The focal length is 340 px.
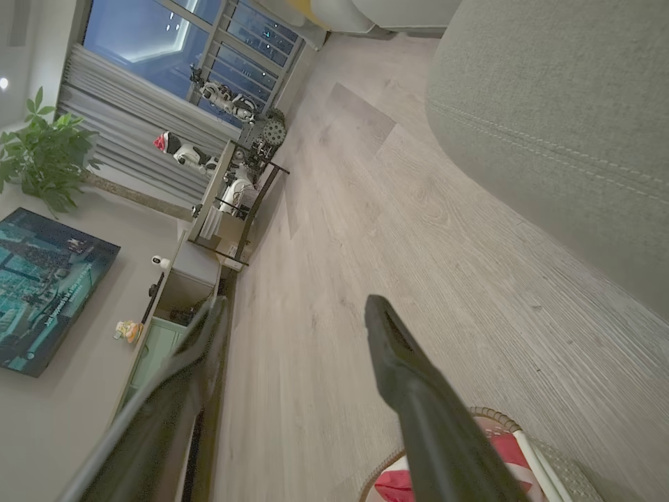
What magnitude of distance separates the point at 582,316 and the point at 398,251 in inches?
18.48

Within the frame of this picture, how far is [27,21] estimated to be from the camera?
2682 millimetres

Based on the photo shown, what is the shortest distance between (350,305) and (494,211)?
484 millimetres

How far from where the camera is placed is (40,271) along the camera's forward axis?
195.7 cm

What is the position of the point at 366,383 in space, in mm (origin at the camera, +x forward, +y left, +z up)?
(855, -75, -321)

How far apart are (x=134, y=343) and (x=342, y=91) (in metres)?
1.92

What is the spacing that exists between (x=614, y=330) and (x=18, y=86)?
170.89 inches

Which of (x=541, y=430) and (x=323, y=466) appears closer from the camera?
(x=541, y=430)

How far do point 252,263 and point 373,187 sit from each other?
1359mm

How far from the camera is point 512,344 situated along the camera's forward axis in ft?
1.93

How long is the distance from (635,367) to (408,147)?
2.707 feet

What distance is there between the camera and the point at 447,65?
0.39 meters

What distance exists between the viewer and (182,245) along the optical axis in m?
2.35

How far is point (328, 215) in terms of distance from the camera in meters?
1.48

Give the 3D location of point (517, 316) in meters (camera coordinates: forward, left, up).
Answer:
(0.599, -0.294, -0.107)

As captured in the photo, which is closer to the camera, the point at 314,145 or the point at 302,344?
the point at 302,344

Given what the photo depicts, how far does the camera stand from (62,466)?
137.4 centimetres

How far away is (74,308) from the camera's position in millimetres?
1895

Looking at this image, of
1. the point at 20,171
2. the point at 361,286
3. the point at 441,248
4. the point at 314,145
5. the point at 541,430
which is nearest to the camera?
the point at 541,430

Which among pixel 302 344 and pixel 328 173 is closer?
pixel 302 344

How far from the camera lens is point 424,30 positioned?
3.458 ft

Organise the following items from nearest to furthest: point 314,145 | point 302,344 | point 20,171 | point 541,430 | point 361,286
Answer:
1. point 541,430
2. point 361,286
3. point 302,344
4. point 314,145
5. point 20,171

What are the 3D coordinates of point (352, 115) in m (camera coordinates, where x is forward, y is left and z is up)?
(1.714, -0.084, 0.658)
